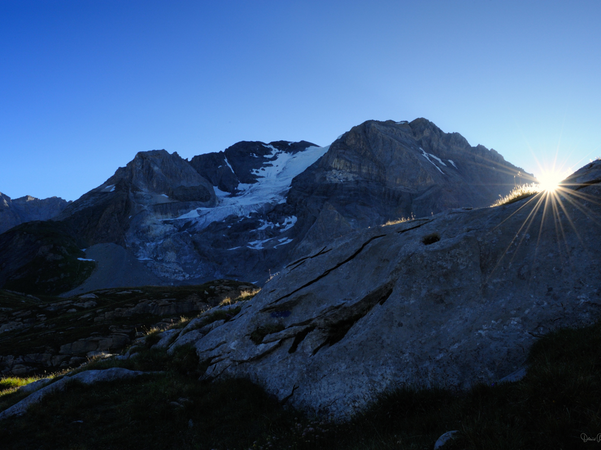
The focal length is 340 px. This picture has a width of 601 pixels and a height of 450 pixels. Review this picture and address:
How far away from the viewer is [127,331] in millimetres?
41922

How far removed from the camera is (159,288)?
72720mm

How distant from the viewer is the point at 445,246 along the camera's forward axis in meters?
10.9

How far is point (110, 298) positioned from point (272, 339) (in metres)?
62.7

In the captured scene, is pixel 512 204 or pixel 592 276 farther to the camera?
pixel 512 204

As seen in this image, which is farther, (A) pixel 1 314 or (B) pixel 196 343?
(A) pixel 1 314

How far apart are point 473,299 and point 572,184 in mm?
5189

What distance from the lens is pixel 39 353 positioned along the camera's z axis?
118 ft

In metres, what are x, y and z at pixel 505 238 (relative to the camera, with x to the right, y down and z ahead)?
(6.46, 0.44, 10.47)

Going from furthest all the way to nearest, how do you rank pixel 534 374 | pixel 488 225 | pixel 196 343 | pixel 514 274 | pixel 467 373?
pixel 196 343, pixel 488 225, pixel 514 274, pixel 467 373, pixel 534 374

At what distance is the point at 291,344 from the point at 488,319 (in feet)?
21.4

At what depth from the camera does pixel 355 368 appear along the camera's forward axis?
9374 mm

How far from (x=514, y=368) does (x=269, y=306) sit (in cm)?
912

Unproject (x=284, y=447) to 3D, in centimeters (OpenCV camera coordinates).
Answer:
(-36, 512, 770)

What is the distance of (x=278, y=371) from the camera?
37.5 feet

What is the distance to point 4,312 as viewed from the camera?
181 feet

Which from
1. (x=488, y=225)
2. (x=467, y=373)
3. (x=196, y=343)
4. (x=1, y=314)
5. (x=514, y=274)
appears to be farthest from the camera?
(x=1, y=314)

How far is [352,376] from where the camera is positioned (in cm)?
924

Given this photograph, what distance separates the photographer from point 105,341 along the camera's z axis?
38.5 m

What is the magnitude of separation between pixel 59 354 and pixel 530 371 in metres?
43.7

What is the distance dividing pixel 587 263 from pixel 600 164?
418 centimetres

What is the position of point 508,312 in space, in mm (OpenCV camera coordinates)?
(5490, 2320, 8752)

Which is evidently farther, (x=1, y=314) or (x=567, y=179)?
(x=1, y=314)
